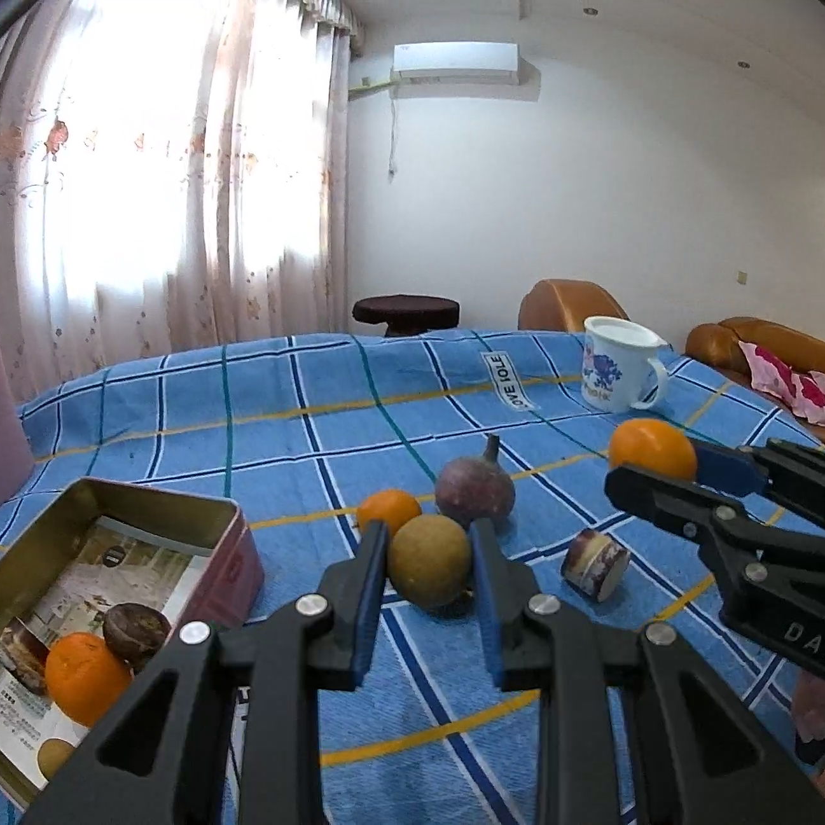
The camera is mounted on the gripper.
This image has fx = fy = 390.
Prompt: Starting at the middle of the photo, does the path to the white patterned cup head away from or towards the left border?
Options: away from | towards
Response: away from

Prompt: If the camera image is displayed rotated a half-turn, which side, left or right, would the white patterned cup be on relative to the yellow-green fruit at (430, 550)?
Options: right | left
Response: left

Prompt: Sorting items by how far they are from the camera, farthest first, does the yellow-green fruit at (430, 550) come after the white patterned cup?
Options: yes | no
Response: yes

Prompt: Turn the image a quarter turn counterclockwise. Which of the yellow-green fruit at (430, 550) or the white patterned cup would then be further right?
Options: the white patterned cup | the yellow-green fruit
Response: the yellow-green fruit

Prompt: Scanning this photo from top to bottom, which do you reach first, the white patterned cup or the yellow-green fruit at (430, 550)?
Options: the yellow-green fruit | the white patterned cup
Response: the white patterned cup

